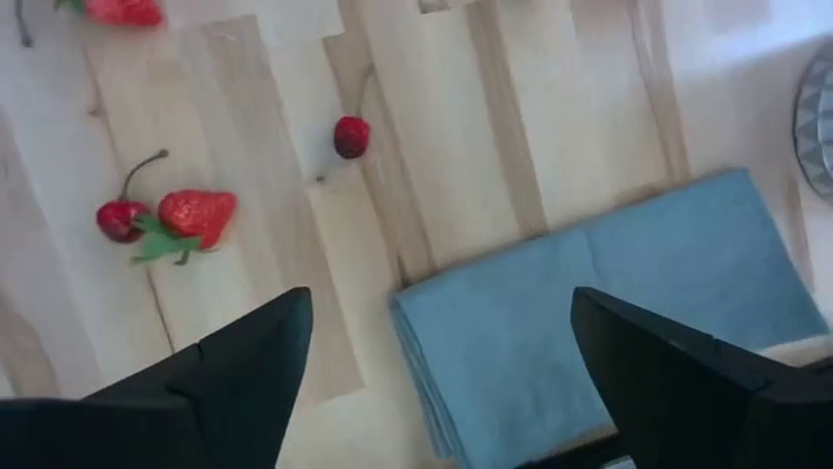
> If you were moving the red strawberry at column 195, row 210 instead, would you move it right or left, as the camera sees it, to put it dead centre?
Right.
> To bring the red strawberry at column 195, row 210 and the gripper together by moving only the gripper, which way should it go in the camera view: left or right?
Left.
